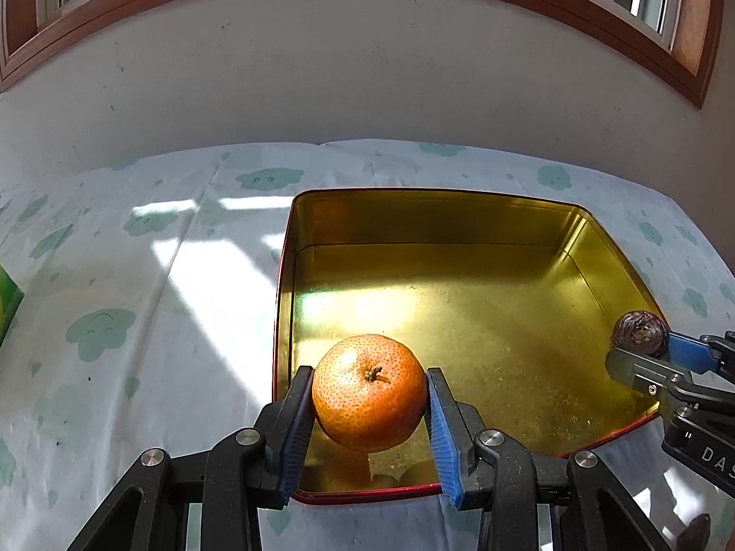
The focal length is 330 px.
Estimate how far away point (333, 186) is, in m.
0.297
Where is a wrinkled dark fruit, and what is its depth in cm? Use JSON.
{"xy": [641, 332], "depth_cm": 13.2}
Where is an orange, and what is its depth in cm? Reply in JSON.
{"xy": [368, 391], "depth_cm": 9.5}
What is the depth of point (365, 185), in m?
0.300
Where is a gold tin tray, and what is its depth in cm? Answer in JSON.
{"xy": [509, 293], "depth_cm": 22.1}
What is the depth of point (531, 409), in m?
0.164
